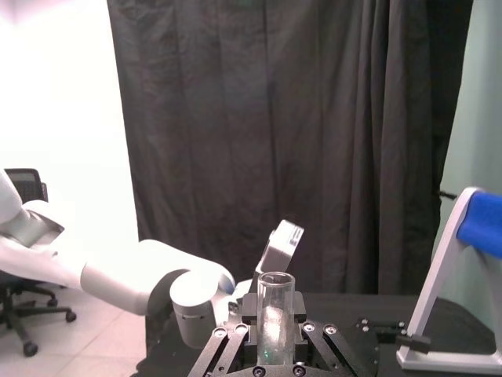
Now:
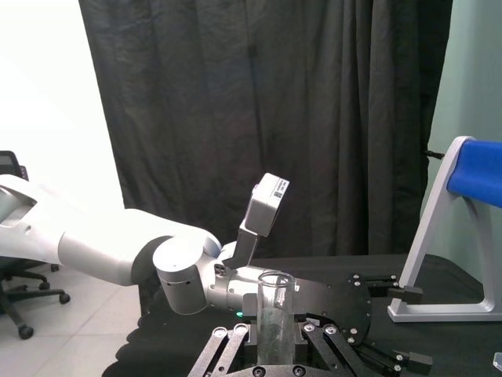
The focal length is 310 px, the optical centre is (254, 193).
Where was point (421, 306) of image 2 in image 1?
[430, 354]
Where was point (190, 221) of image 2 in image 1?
[201, 247]
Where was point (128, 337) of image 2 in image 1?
[137, 366]
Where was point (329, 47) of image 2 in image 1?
[344, 88]
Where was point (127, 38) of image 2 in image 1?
[154, 71]
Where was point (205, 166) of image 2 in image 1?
[219, 194]
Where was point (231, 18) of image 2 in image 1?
[253, 57]
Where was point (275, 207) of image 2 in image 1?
[290, 255]
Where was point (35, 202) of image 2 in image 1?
[63, 228]
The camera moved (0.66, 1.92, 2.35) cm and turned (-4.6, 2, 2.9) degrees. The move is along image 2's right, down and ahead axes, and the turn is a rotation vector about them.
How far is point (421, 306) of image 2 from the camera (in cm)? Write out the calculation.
Same point in image 1: (430, 354)
Lens distortion: small
With the camera's turn undone = (430, 354) rotated by (4.6, -2, -2.9) degrees = (417, 313)
Shift in y = 313 - 306 = 7 px, too small to triangulate
Depth ≈ 47.6 cm
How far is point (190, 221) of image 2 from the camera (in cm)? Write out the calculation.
Same point in image 1: (201, 247)
Lens distortion: small
With the camera's turn undone = (201, 247) rotated by (4.6, -2, -2.9) degrees = (193, 225)
Shift in y = 225 - 221 = 4 px, too small to triangulate
Depth ≈ 131.0 cm
